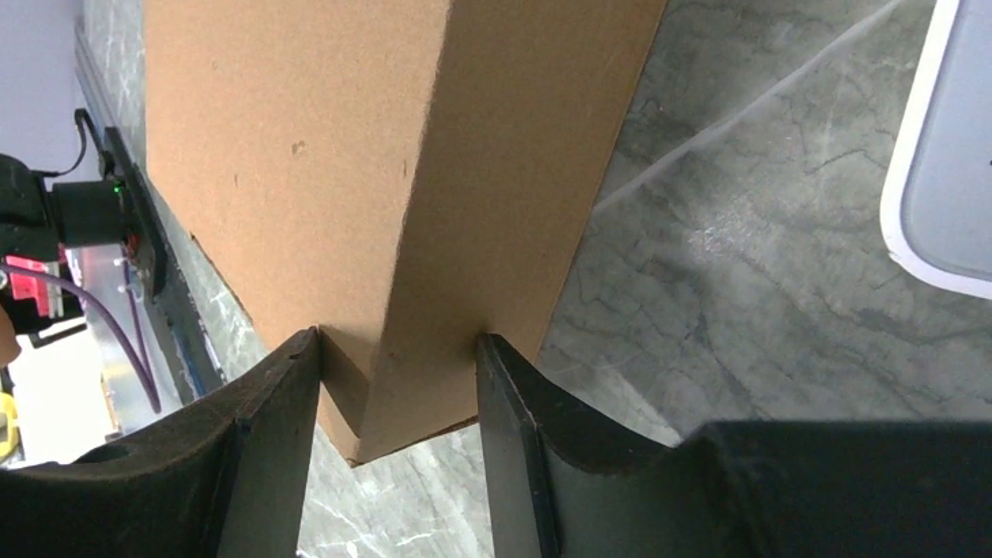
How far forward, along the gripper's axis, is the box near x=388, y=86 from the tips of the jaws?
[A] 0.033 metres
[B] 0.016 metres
B
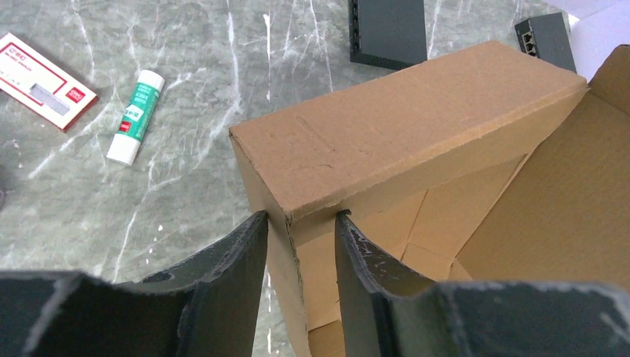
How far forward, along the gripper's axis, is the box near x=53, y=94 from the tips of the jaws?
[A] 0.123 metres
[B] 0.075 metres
A
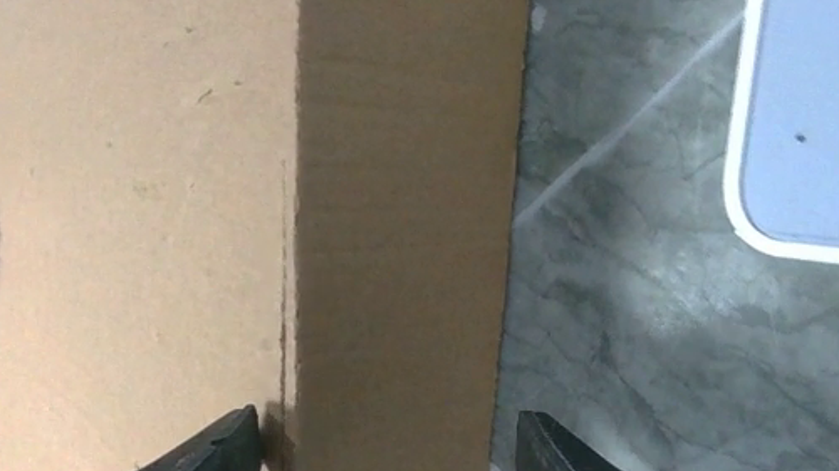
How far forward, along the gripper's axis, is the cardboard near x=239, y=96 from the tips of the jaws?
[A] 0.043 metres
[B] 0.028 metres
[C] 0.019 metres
A
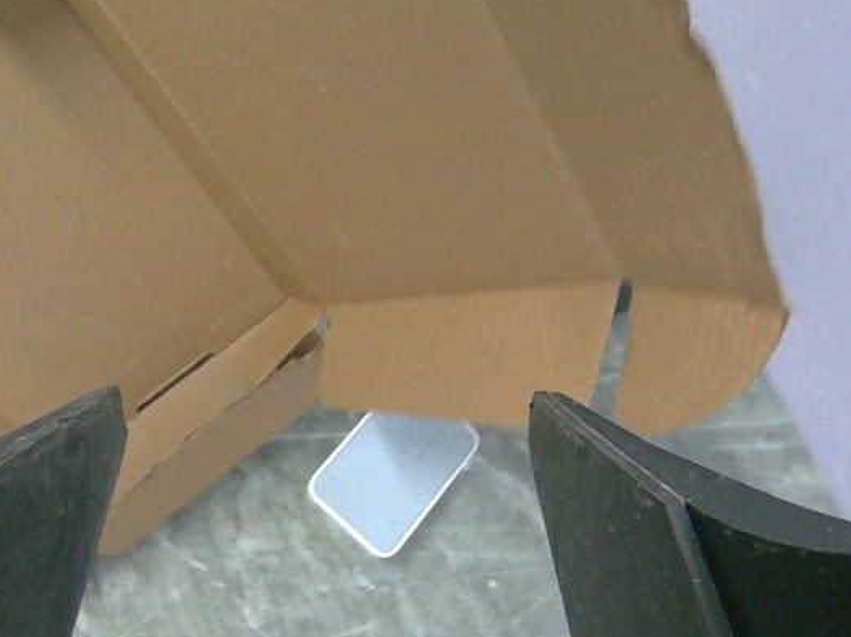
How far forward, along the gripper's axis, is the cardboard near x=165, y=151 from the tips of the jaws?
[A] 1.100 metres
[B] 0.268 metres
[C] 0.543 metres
B
